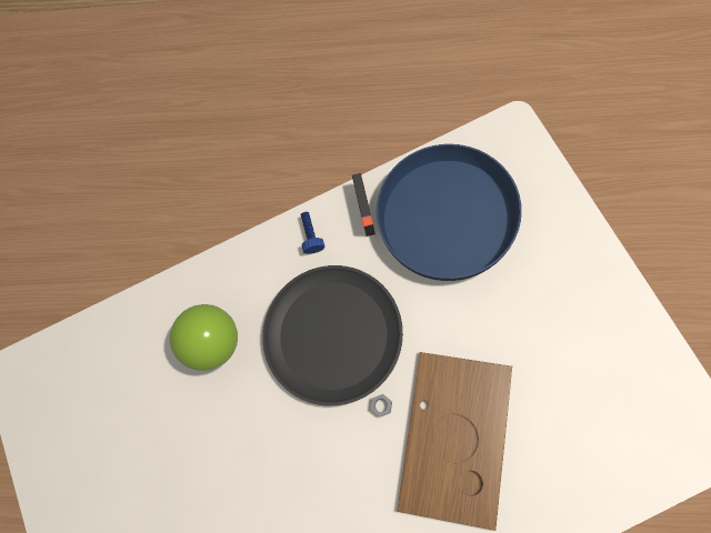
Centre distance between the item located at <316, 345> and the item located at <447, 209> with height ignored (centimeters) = 17.3
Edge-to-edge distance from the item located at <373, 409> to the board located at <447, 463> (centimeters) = 2.0
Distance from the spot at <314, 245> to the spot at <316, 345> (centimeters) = 10.4
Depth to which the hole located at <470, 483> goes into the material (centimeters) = 0.7
